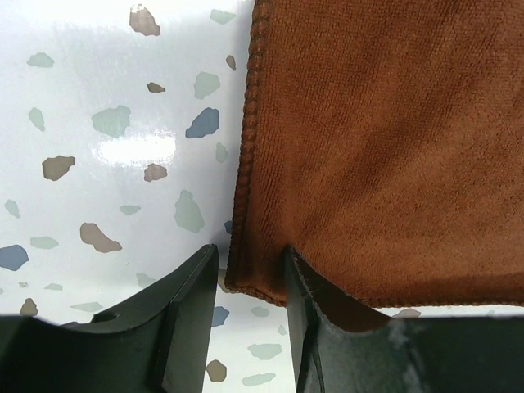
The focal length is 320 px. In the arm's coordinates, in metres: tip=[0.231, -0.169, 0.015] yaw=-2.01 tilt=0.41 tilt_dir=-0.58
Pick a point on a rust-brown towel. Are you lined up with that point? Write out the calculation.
Rust-brown towel: at (382, 155)
Going straight down, the gripper lands at: (249, 251)
Offset right in the image ≈ 0.056 m
Offset up in the image ≈ 0.046 m
Image right, in the arm's axes = (cos(yaw), sin(yaw)) = (cos(-2.01), sin(-2.01)) = (-0.425, -0.905)
Image up, in the arm's axes = (-sin(yaw), cos(yaw)) = (0.905, -0.425)
Move = offset right × image right + offset up × image up = 0.056 × (-0.425, -0.905) + 0.046 × (0.905, -0.425) = (0.018, -0.070) m
Target = tip + move = (0.231, -0.169) + (0.018, -0.070) = (0.249, -0.239) m
Length of the move = √(0.018² + (-0.070)²) = 0.072 m
Lined up (within 0.02 m)? 0.072 ≥ 0.02, so no
